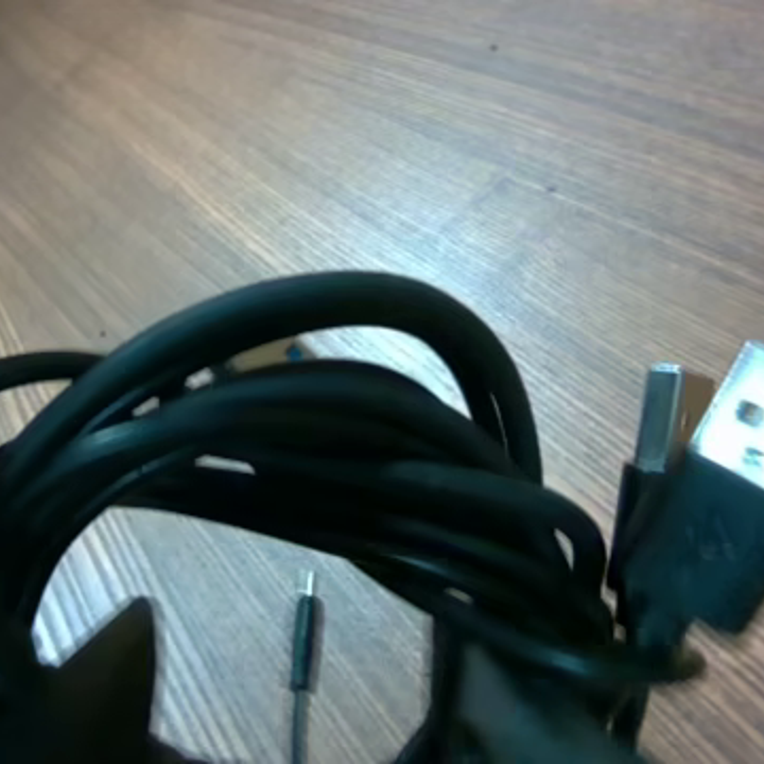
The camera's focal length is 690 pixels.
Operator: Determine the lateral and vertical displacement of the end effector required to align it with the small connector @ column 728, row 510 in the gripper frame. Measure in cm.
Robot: That's 4.6cm to the right and 2.8cm up.
